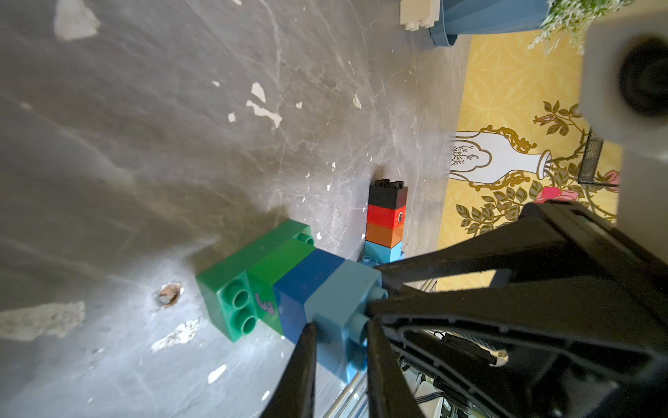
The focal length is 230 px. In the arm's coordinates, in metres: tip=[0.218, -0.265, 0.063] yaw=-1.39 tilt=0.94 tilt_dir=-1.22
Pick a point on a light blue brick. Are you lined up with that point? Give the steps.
Light blue brick: pixel (339, 289)
Going straight down, the gripper lands at: (335, 334)
Gap right in the picture: about 0.009 m
Gap up in the picture: about 0.014 m
Picture right, in the arm's axes = (cos(yaw), sin(yaw)) = (cos(-1.39), sin(-1.39)) = (0.180, -0.984)
Picture up, in the arm's axes = (-sin(yaw), cos(yaw)) = (0.984, 0.180)
Move = gap right * picture right + gap up * picture up = 0.009 * (0.180, -0.984) + 0.014 * (0.984, 0.180) = (0.015, -0.006) m
New position = tip + move = (0.218, -0.265) + (0.015, -0.006) = (0.233, -0.271) m
Distance to move = sqrt(0.015^2 + (-0.006)^2) = 0.016 m
Lined up (within 0.02 m)? 0.016 < 0.02, so yes
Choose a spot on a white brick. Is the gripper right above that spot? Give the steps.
White brick: pixel (420, 14)
Going straight down, the gripper lands at: (335, 334)
Gap right in the picture: about 0.217 m
Gap up in the picture: about 0.170 m
Picture right, in the arm's axes = (cos(yaw), sin(yaw)) = (cos(-1.39), sin(-1.39)) = (0.180, -0.984)
Picture up, in the arm's axes = (-sin(yaw), cos(yaw)) = (0.984, 0.180)
Move = gap right * picture right + gap up * picture up = 0.217 * (0.180, -0.984) + 0.170 * (0.984, 0.180) = (0.206, -0.183) m
New position = tip + move = (0.218, -0.265) + (0.206, -0.183) = (0.424, -0.448) m
Distance to move = sqrt(0.206^2 + (-0.183)^2) = 0.276 m
Lined up (within 0.02 m)? 0.276 >= 0.02, so no
